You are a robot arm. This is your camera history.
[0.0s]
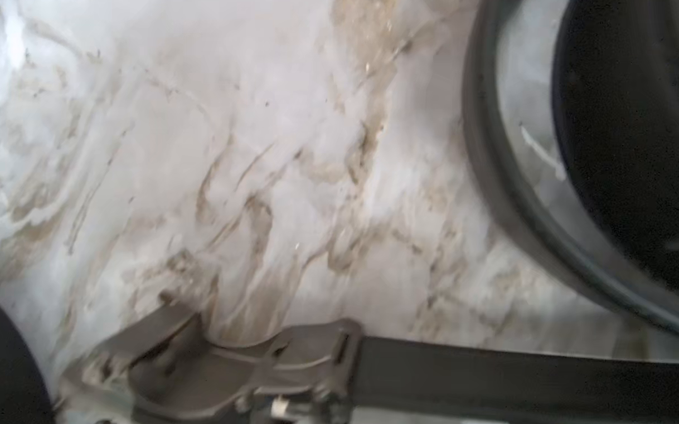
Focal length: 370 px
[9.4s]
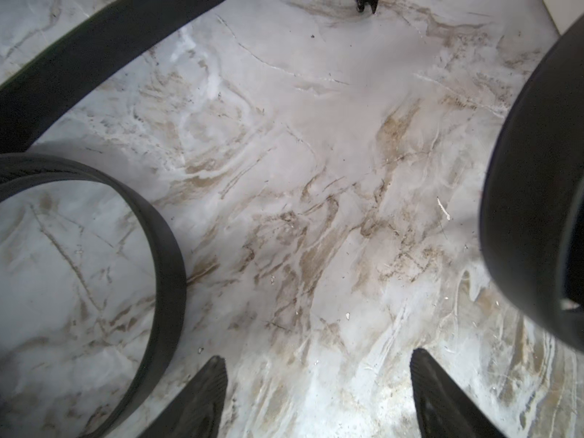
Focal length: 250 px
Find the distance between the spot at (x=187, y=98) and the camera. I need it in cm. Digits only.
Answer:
20.8
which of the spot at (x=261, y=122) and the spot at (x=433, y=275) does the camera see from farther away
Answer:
spot at (x=261, y=122)
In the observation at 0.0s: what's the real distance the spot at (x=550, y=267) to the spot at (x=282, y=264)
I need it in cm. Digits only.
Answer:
8.0
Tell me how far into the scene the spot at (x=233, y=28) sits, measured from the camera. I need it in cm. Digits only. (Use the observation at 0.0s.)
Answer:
13.3
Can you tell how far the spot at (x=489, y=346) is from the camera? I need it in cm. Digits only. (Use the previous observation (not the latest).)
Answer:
11.5
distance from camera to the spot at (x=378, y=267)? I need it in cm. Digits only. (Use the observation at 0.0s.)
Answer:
12.2
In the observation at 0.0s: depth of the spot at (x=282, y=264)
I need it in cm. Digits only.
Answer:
12.7
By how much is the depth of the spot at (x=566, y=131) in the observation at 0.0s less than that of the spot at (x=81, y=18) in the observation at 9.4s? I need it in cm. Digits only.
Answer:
11.7
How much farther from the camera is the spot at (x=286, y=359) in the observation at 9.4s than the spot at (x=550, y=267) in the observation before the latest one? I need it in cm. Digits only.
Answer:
5.2
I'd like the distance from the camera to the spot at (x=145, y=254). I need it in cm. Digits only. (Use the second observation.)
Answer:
18.1
